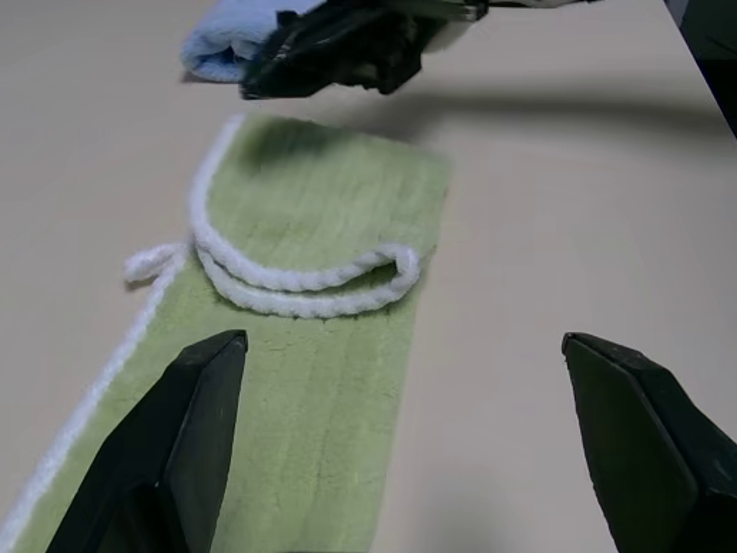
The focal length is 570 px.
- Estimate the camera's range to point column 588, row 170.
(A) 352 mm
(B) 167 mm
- A
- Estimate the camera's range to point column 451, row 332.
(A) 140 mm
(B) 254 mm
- B
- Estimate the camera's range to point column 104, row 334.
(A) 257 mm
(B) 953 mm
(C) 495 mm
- A
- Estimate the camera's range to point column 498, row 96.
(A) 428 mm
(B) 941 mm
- A
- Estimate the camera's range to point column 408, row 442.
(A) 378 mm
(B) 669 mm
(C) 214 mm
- C
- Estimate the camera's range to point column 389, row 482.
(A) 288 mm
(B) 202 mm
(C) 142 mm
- B
